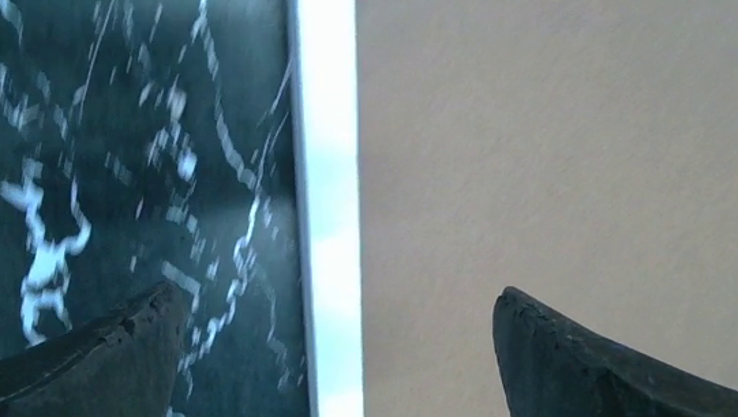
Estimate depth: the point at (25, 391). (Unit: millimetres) 77
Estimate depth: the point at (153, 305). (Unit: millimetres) 125
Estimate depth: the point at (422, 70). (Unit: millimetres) 205
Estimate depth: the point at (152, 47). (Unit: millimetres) 199
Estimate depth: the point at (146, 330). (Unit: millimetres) 121
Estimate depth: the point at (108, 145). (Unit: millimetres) 204
